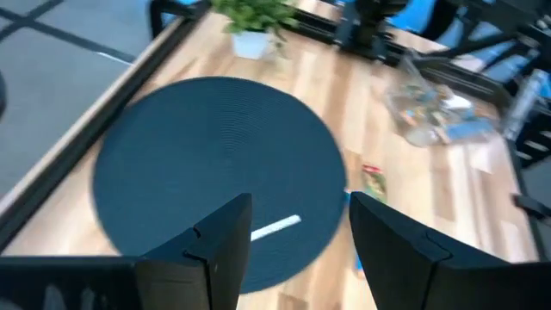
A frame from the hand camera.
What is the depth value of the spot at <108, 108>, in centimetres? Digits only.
43.4
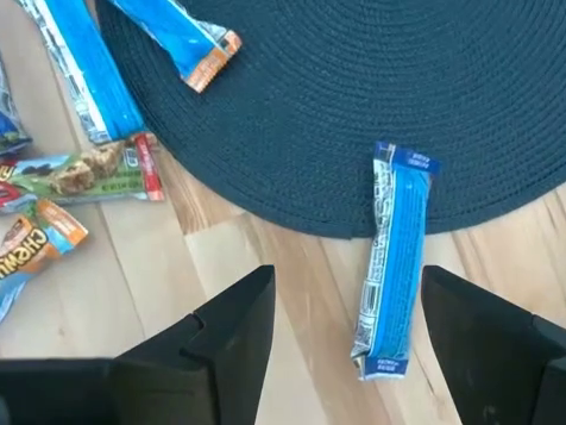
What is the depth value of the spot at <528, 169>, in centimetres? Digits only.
23.0
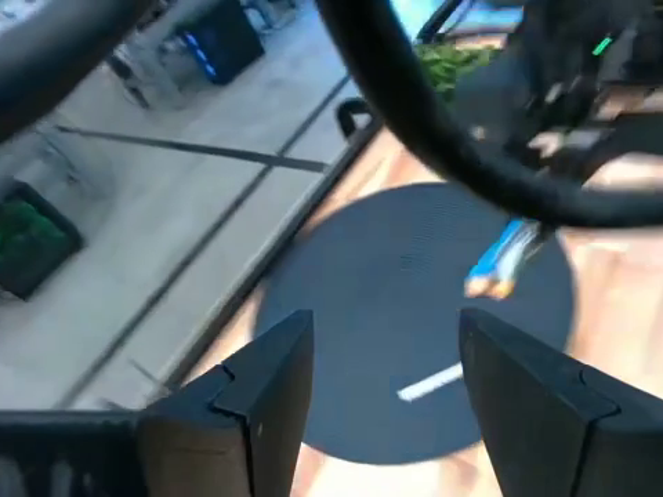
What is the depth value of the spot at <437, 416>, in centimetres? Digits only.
41.9
